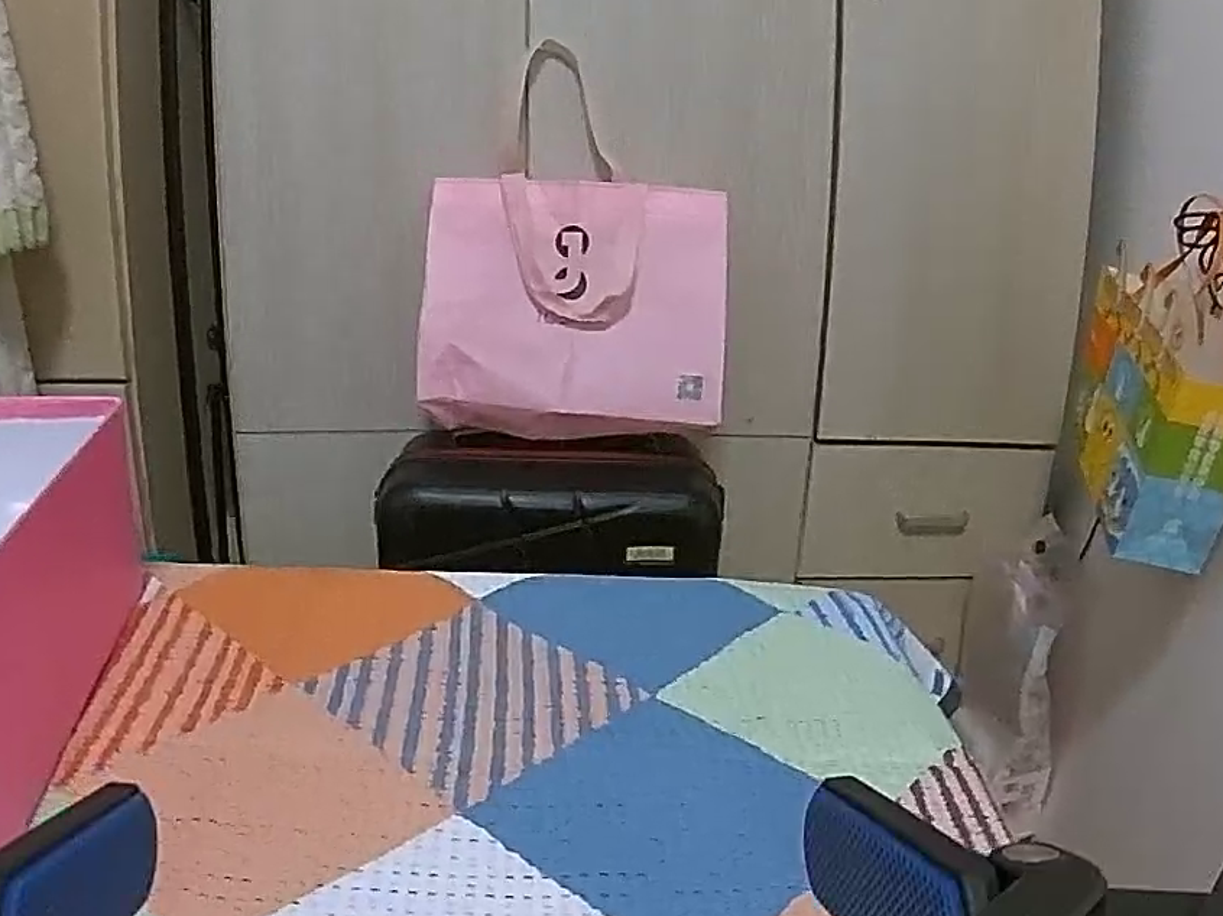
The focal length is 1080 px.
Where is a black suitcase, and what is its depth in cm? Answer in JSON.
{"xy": [461, 502], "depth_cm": 107.1}
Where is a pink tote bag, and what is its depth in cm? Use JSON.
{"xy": [574, 299], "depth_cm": 107.7}
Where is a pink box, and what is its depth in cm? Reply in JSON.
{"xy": [44, 502], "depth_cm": 40.7}
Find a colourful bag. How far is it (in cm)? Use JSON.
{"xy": [1177, 398], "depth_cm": 78.2}
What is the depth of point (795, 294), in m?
1.181
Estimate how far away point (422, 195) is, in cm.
114.8
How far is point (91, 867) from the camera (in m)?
0.113
